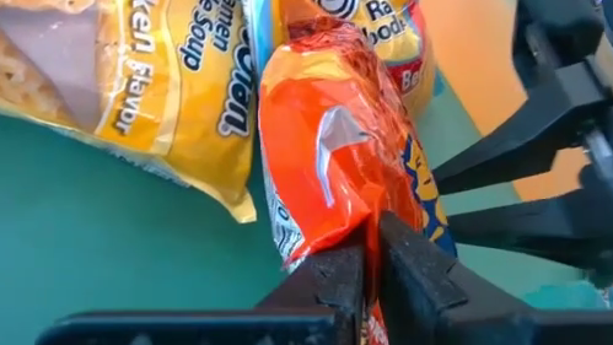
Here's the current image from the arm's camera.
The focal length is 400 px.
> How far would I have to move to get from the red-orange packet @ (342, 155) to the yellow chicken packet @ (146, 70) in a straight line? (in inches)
about 3 inches
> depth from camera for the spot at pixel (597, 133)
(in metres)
about 0.16 metres
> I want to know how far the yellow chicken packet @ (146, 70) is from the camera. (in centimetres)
about 13 centimetres
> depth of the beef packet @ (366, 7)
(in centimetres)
about 17 centimetres
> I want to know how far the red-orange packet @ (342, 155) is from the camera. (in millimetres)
about 100 millimetres
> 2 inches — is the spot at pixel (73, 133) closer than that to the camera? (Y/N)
N
